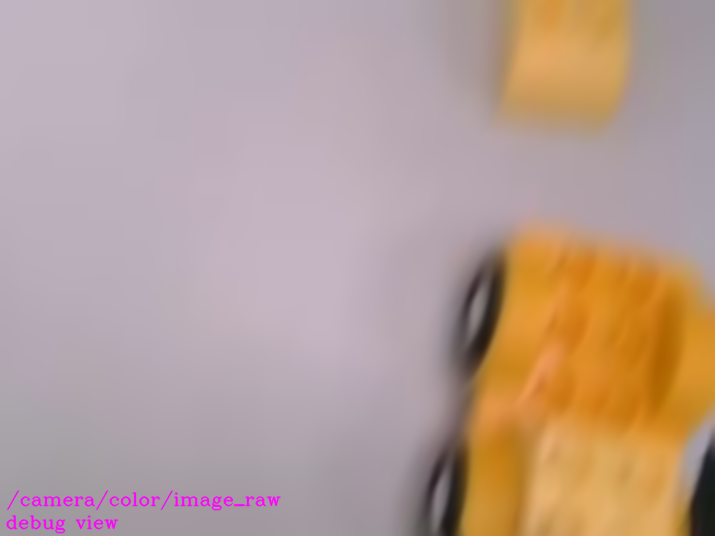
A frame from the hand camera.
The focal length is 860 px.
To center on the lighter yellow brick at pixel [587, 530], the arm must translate right.
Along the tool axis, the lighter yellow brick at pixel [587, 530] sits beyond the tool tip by 0.062 meters.
